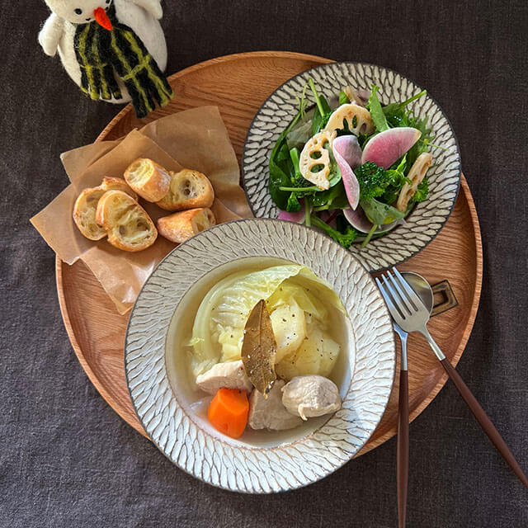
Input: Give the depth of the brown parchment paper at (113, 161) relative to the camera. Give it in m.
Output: Approximately 0.737 meters.
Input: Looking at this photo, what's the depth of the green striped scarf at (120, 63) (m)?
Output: Approximately 0.700 meters.
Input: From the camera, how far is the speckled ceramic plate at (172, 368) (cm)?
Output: Approximately 66.8 centimeters.
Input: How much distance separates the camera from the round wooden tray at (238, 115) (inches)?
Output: Approximately 29.7 inches.
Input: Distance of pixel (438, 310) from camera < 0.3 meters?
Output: No.
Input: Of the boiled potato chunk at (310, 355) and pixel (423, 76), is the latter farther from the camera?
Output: Yes.
